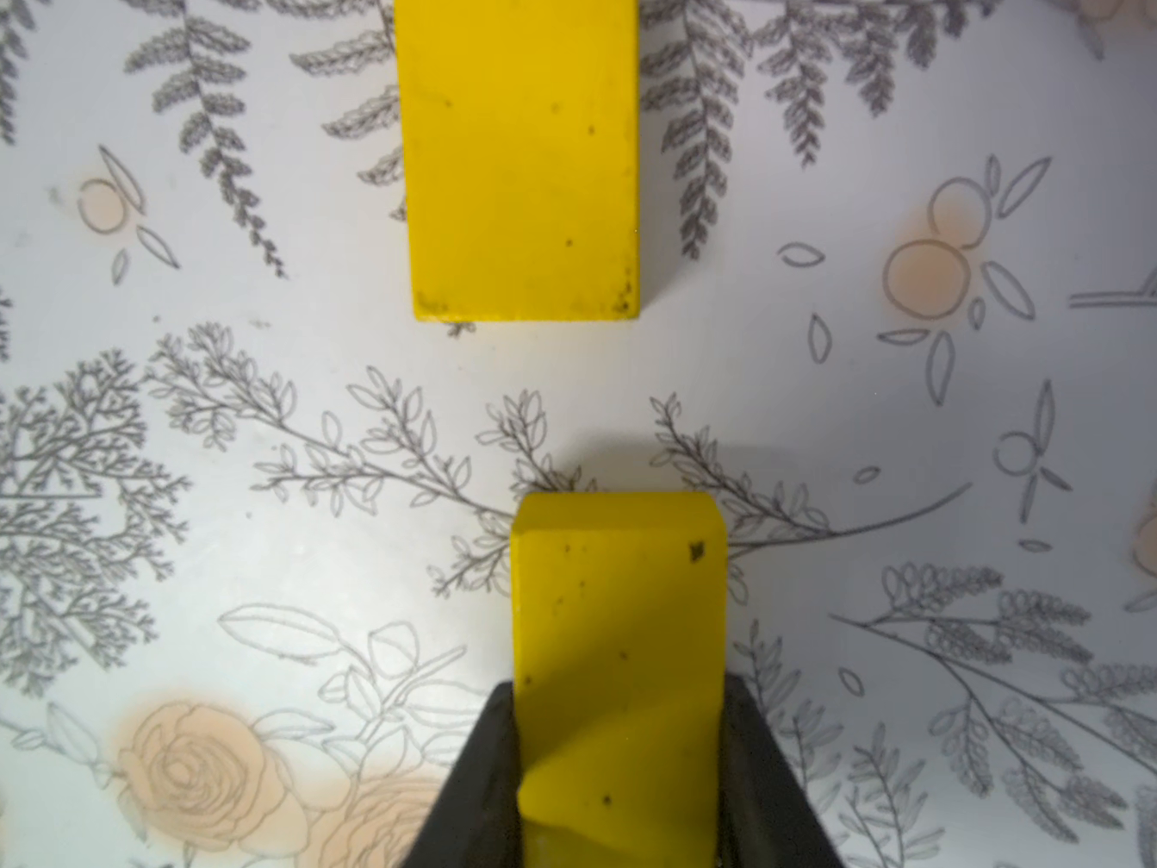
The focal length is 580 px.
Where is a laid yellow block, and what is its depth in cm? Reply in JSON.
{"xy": [518, 86], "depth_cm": 7.3}
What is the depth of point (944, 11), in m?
0.09
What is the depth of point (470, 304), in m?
0.08
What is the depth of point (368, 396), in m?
0.09
